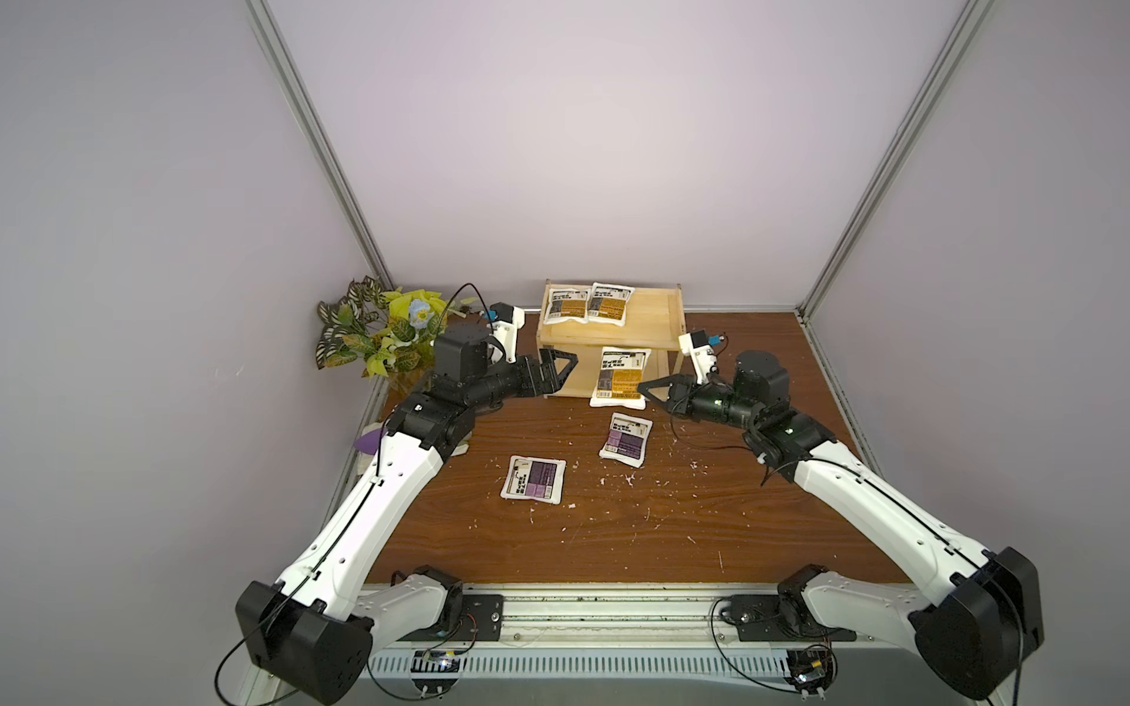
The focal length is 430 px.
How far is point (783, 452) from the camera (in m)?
0.55
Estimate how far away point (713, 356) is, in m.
0.69
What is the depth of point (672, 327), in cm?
91.7
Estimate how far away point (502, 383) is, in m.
0.61
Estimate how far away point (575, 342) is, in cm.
91.0
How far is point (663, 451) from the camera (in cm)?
96.0
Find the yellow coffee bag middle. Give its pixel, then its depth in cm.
(608, 302), 93.0 cm
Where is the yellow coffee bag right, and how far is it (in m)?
(565, 304), 0.933 m
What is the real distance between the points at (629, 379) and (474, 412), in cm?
29.6
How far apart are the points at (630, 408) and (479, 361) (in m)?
0.29
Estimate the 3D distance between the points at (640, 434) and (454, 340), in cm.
57.0
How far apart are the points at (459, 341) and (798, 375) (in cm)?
92.3
